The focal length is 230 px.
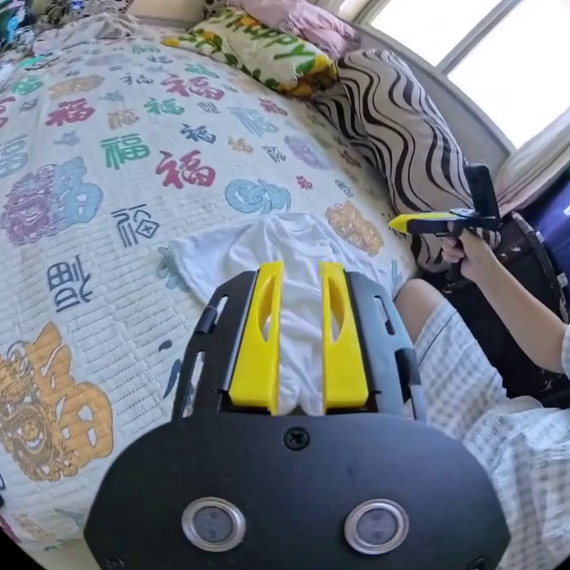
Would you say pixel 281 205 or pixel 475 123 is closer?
pixel 281 205

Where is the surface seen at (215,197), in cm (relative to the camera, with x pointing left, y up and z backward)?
(18.5, 22.4, -55.7)

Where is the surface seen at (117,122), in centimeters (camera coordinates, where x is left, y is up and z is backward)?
(54.6, 48.6, -49.8)

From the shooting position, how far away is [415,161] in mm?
863

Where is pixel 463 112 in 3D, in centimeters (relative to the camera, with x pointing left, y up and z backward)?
(-129.3, 121.9, -103.1)

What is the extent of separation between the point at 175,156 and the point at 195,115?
11.13 inches

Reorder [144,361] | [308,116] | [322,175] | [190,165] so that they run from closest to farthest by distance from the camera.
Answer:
[144,361] → [190,165] → [322,175] → [308,116]

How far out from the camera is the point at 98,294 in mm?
347

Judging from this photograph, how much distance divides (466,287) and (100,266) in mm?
1239

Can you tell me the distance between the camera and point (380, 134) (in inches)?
37.11

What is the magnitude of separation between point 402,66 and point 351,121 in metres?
0.53

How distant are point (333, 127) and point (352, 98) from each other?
11.78 inches

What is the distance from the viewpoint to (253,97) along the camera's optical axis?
3.163 ft

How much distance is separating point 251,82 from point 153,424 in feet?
5.47

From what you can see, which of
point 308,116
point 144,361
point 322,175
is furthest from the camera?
point 308,116

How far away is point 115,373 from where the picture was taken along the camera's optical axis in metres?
0.31

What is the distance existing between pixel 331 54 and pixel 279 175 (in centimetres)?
135.5

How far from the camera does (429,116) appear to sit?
0.84m

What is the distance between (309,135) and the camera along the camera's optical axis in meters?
1.03

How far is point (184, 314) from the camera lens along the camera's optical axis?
0.41 meters

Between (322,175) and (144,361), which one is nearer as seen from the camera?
(144,361)

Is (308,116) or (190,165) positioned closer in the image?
(190,165)

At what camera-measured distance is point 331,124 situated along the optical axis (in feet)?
4.33
